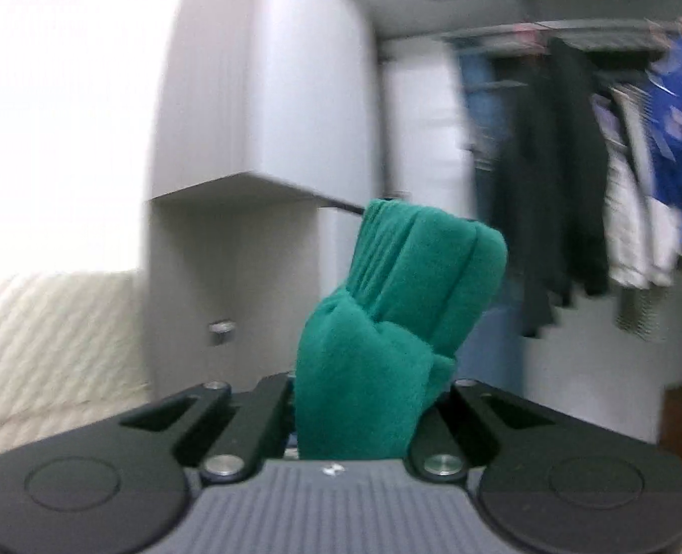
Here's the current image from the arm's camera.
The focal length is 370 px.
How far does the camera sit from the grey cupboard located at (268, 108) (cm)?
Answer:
It's roughly 95.5 centimetres from the lens.
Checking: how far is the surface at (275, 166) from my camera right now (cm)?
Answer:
About 97.6 centimetres.
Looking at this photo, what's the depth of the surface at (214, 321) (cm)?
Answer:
Its depth is about 133.8 centimetres.
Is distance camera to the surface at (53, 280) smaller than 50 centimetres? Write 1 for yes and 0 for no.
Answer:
0
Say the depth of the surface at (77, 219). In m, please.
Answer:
The depth is 0.938 metres.
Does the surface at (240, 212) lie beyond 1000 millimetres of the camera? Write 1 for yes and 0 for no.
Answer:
1
